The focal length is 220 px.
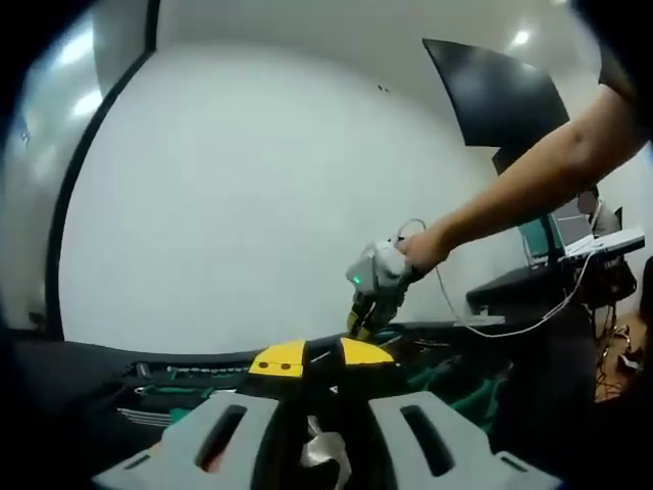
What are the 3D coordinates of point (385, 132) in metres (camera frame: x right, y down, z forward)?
(0.319, -0.656, 1.119)

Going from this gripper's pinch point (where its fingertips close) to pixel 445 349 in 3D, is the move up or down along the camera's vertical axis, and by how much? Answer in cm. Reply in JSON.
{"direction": "down", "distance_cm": 10.5}

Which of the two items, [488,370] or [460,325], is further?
[460,325]

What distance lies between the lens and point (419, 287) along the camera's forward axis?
917 mm

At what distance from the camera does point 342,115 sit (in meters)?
1.002

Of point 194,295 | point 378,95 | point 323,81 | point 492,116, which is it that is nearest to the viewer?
point 492,116

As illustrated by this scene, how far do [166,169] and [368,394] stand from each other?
81.5 centimetres

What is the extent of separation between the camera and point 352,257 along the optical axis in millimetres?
790

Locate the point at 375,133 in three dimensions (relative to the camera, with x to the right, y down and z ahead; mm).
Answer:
(253, -620, 1078)

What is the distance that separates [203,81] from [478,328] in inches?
53.09

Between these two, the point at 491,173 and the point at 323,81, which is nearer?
the point at 323,81

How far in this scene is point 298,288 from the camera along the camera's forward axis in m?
0.672

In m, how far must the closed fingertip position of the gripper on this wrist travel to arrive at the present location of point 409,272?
0.223

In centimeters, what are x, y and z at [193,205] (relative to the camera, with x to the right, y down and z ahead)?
(-43.5, -12.2, 57.8)

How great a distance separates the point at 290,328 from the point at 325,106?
3.429 feet

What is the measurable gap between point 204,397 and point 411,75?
2265 mm

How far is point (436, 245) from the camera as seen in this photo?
30.2 centimetres

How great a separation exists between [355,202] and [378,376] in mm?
828

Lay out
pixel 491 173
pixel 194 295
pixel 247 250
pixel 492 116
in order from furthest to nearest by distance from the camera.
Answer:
pixel 491 173, pixel 247 250, pixel 194 295, pixel 492 116

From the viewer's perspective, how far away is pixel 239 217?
642 millimetres

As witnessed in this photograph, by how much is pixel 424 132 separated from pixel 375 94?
1.493 feet

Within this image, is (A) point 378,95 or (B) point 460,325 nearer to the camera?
(B) point 460,325

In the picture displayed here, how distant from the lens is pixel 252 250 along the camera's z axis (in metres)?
0.636

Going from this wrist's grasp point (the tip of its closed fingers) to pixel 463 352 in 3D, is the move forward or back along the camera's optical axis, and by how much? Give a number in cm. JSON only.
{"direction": "forward", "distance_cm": 9.9}

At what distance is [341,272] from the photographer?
0.755 m

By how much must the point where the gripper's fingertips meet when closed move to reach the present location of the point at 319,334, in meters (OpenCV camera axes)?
(-0.032, 0.242, 0.536)

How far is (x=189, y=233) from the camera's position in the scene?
1.817 ft
